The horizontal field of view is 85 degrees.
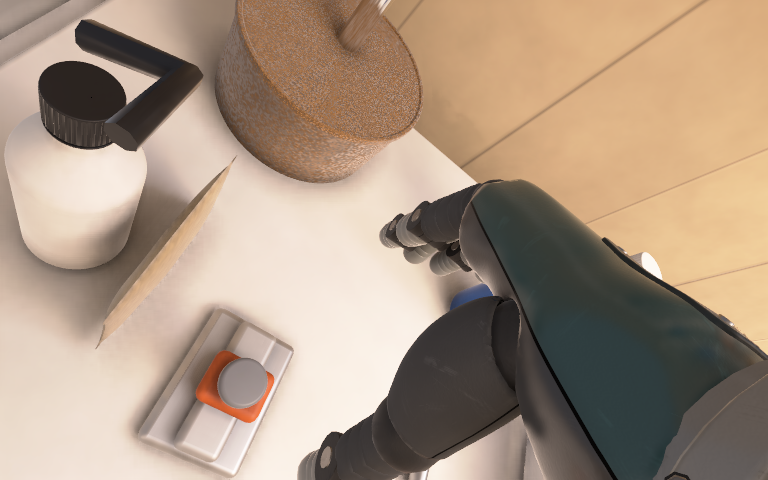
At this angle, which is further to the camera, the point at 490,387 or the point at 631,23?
the point at 631,23

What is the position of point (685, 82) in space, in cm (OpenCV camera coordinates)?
(48.9, -25.6, 67.7)

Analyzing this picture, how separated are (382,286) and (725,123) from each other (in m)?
0.647

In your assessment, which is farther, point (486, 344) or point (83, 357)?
point (83, 357)

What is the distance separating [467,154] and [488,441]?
0.577 metres

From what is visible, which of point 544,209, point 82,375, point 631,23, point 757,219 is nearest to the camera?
point 544,209

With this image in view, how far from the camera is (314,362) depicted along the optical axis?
0.497 metres

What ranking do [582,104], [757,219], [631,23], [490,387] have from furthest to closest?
[757,219], [582,104], [631,23], [490,387]

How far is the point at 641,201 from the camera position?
87.7cm

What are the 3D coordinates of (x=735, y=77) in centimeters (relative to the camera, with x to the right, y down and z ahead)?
(54.8, -25.3, 65.0)

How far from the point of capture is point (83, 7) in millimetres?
522

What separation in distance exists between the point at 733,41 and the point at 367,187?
1.909 ft

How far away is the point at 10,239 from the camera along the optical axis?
14.77 inches

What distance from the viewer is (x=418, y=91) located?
59.4cm

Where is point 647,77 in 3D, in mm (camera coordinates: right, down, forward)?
(435, -268, 689)

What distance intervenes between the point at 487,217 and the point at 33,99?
1.678ft

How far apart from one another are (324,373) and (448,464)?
215 millimetres

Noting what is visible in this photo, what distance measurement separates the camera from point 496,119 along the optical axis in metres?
0.833

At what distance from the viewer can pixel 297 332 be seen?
499 millimetres

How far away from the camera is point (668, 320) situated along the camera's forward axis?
72 mm

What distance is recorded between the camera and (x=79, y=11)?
0.517 metres

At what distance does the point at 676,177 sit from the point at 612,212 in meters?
0.142
